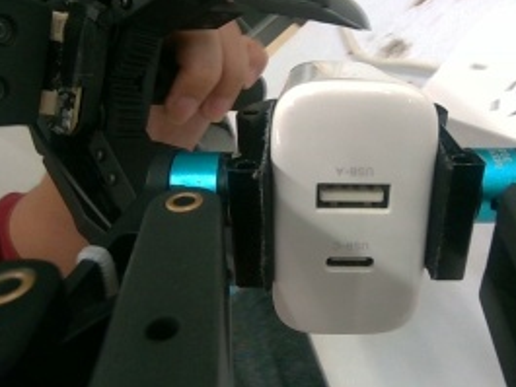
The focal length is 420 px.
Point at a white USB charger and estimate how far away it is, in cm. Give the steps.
Pixel: (349, 135)
Edge pixels: (275, 197), (429, 197)
Apparent span = 429 - 275 = 154 px
True span ≈ 3.3 cm
Depth = focal length × true span / apparent span = 420 × 3.3 / 154 = 9.0 cm
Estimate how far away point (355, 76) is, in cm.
8.7
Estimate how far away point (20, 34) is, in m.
0.136
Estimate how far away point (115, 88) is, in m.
0.148
